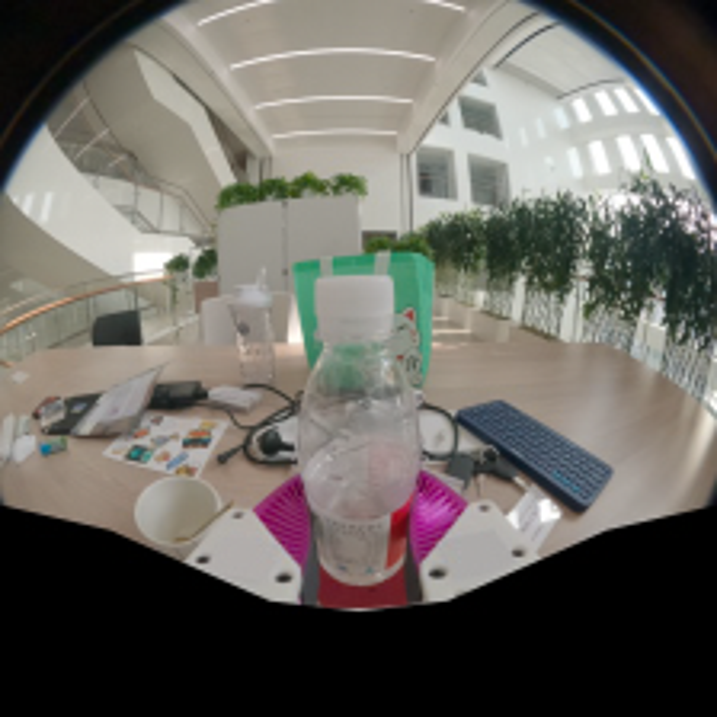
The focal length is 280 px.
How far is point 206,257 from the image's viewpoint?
274.2 cm

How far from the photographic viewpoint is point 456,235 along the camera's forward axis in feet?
12.080

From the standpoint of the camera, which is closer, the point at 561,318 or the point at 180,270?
the point at 561,318

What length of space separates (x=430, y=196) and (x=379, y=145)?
212.6 centimetres

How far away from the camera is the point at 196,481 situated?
0.625 ft

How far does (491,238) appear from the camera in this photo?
2932 mm

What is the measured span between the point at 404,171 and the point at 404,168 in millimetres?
98

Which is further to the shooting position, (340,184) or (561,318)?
(340,184)

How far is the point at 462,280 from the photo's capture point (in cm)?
388.1

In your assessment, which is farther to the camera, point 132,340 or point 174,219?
point 174,219

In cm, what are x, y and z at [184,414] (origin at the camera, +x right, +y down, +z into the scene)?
(-32.4, 10.6, 43.2)

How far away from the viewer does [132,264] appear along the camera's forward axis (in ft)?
9.830

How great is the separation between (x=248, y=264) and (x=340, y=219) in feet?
3.464

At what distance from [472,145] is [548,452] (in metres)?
7.814

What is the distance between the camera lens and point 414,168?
5923 millimetres

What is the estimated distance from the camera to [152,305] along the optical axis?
376.1 centimetres

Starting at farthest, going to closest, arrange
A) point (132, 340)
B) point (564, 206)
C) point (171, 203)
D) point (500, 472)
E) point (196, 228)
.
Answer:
1. point (196, 228)
2. point (171, 203)
3. point (564, 206)
4. point (132, 340)
5. point (500, 472)

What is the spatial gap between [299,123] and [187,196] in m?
3.508

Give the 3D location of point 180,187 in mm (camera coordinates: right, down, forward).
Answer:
(-3604, -3408, 3898)

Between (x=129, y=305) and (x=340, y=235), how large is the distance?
352.0cm

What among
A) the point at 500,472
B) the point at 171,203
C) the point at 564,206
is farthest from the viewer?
the point at 171,203

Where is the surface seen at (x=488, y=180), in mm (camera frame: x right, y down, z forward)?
(3228, -4447, 5451)

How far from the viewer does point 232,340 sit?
955 mm
